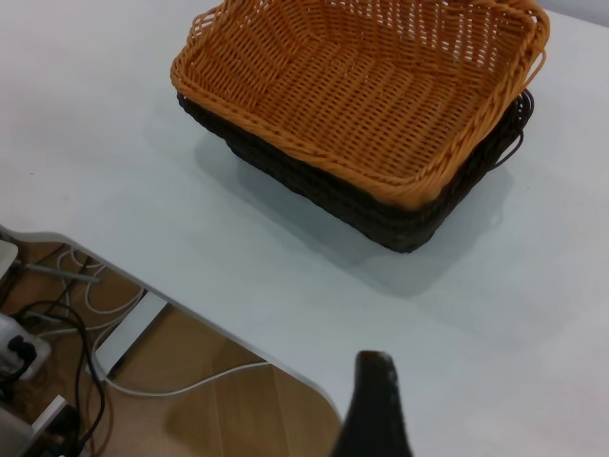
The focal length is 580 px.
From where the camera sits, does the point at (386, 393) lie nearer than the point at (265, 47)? Yes
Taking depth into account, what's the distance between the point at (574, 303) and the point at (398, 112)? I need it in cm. Approximately 23.4 cm
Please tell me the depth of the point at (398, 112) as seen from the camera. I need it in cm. Approximately 56.0 cm
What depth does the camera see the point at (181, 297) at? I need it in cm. Approximately 54.8 cm
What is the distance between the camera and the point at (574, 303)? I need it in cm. Approximately 51.1 cm
